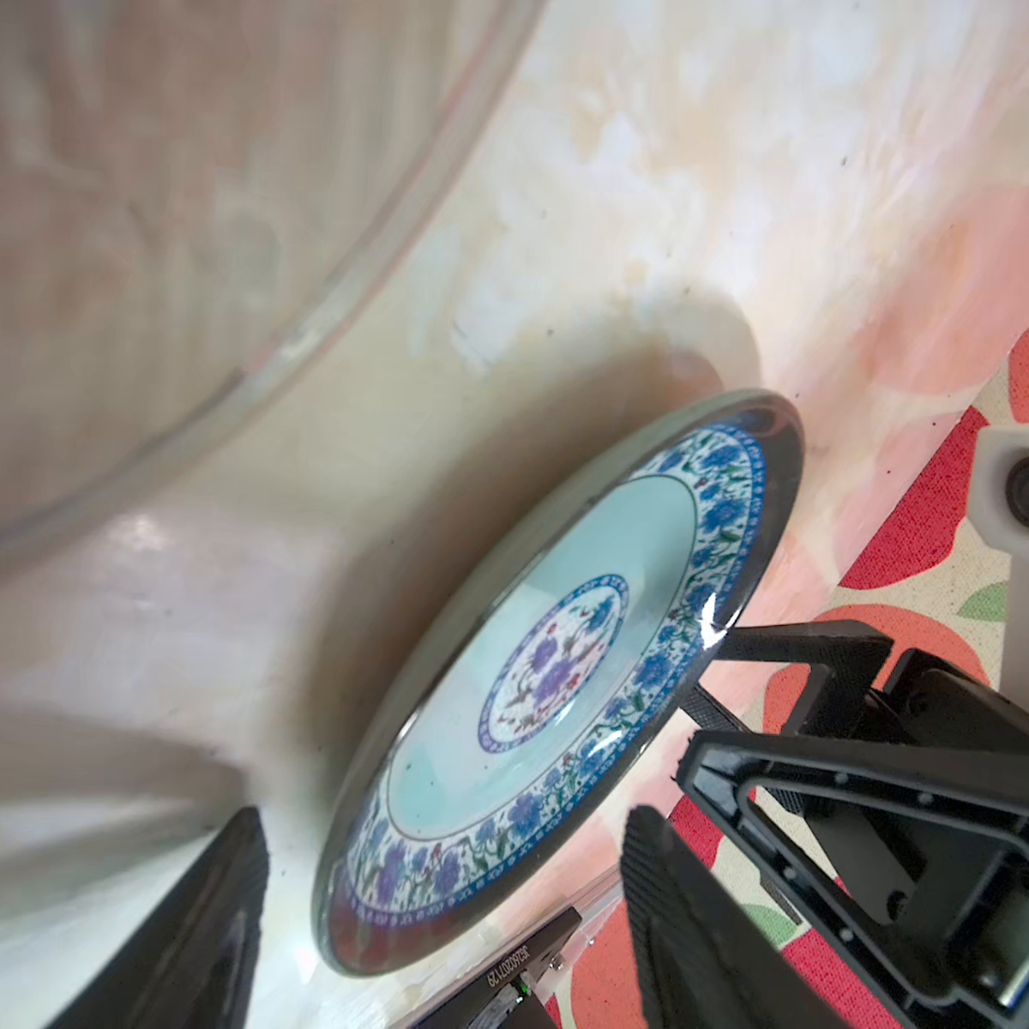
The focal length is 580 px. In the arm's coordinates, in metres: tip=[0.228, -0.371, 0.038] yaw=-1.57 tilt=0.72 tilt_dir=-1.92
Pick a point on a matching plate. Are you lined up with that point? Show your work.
Matching plate: at (532, 695)
Spot straight below the gripper: (359, 722)
Offset right in the picture ≈ 0.044 m
Offset up in the picture ≈ -0.027 m (measured in the arm's xy plane; from this camera angle, the point appears above the landing spot)
Picture right, in the arm's axes = (cos(yaw), sin(yaw)) = (cos(-1.57), sin(-1.57)) = (0.001, -1.000)
Picture up, in the arm's axes = (-sin(yaw), cos(yaw)) = (1.000, 0.001)
Move = offset right * picture right + offset up * picture up = 0.044 * (0.001, -1.000) + (-0.027) * (1.000, 0.001) = (-0.027, -0.044) m
Goal = tip + move = (0.228, -0.371) + (-0.027, -0.044) = (0.201, -0.415) m
Distance to move = sqrt((-0.027)^2 + (-0.044)^2) = 0.052 m
Lined up (within 0.02 m)? 0.052 >= 0.02, so no
